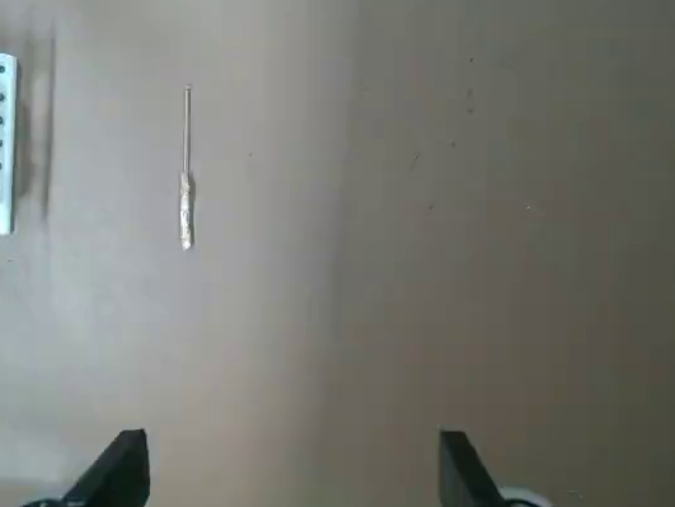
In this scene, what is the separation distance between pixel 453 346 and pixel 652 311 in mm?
237

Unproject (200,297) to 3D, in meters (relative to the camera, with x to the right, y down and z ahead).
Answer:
(-0.173, 0.056, 0.613)

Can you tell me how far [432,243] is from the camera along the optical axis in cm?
59.1

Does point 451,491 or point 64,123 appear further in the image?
point 64,123

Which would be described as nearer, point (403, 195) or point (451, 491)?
point (451, 491)

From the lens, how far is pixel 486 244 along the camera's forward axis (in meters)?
0.589

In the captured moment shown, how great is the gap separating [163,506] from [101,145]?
1.582 feet

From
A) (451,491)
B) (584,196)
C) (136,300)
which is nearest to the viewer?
(451,491)

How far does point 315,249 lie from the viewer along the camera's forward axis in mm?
599

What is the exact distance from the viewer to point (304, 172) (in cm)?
58.8

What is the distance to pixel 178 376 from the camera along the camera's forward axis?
2.058 feet

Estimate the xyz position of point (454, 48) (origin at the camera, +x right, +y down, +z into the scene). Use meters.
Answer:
(0.132, -0.232, 0.563)

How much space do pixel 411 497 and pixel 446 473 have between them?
56.3cm

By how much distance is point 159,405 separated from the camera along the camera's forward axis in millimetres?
633

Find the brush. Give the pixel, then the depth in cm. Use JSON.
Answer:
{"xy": [186, 173], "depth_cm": 59.5}

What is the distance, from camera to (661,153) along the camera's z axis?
566mm

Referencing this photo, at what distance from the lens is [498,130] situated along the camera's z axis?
57.2 cm

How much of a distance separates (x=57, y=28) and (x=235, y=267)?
0.355 metres
